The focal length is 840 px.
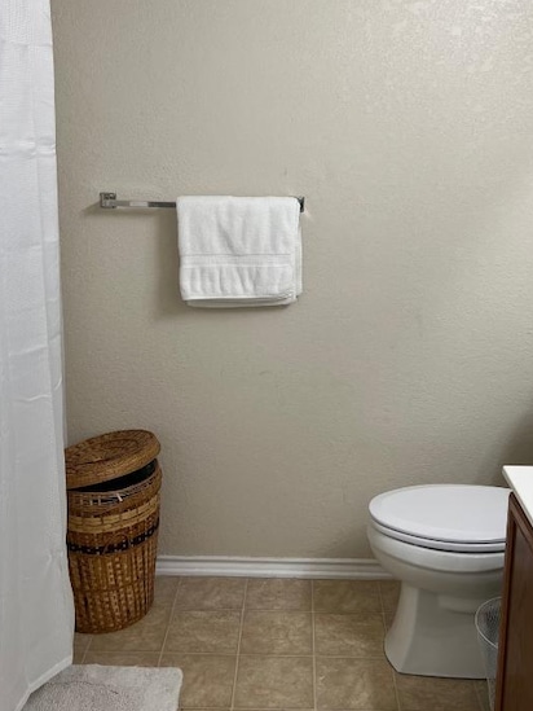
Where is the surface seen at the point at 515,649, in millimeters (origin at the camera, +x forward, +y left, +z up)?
(1764, -515, -604)

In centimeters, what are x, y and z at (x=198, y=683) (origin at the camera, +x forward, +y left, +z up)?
(232, 18, -87)

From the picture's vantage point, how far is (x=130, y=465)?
2.43m

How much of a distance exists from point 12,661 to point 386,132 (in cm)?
171

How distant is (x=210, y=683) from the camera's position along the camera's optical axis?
2323 millimetres

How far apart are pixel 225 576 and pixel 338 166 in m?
1.38

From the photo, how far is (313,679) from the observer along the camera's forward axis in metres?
2.33

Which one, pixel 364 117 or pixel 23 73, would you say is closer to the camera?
pixel 23 73

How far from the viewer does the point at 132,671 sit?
2.36 m

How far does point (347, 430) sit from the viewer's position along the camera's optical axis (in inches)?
105

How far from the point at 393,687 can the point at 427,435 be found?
75cm

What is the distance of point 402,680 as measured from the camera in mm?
2324

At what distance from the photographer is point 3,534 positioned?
1.93 metres

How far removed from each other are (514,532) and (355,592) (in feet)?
3.54

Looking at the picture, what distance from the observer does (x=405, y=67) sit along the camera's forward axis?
236cm

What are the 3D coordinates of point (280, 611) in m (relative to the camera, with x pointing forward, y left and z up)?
(2.63, -0.04, -0.78)

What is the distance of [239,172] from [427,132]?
57 cm

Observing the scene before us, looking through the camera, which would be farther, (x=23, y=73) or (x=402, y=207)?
(x=402, y=207)

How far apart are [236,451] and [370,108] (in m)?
1.15

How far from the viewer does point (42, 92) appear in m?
1.98
